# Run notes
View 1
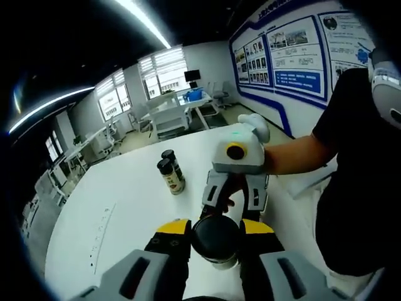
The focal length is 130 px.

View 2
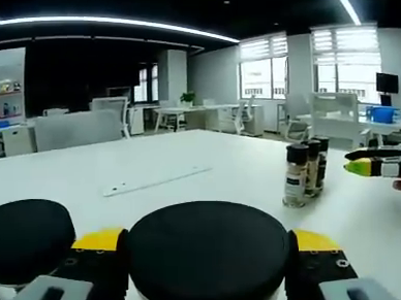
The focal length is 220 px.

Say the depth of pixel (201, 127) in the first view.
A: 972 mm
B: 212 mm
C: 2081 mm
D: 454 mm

C

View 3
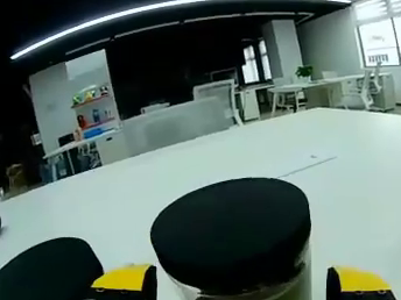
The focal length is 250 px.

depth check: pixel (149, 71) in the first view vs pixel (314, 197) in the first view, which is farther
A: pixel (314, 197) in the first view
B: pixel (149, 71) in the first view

B

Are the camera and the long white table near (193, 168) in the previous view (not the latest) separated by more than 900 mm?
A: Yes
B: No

B

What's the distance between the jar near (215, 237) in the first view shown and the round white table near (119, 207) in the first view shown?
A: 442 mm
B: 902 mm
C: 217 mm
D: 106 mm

A

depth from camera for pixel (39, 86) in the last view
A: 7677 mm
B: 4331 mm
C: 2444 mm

B

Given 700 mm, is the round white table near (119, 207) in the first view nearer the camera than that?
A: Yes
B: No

A

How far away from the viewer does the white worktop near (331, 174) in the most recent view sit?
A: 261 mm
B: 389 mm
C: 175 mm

B

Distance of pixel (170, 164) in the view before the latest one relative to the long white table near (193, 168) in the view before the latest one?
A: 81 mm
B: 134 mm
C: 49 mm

A

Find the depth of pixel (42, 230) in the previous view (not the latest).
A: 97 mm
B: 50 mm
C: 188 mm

A

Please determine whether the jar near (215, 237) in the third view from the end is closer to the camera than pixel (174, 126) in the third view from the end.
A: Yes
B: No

A

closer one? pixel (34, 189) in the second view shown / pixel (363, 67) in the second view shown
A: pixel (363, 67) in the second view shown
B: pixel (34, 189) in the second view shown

B

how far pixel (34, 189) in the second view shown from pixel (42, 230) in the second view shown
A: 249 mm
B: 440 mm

B

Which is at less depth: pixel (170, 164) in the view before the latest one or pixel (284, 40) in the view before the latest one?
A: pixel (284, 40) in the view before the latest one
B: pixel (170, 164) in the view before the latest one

B

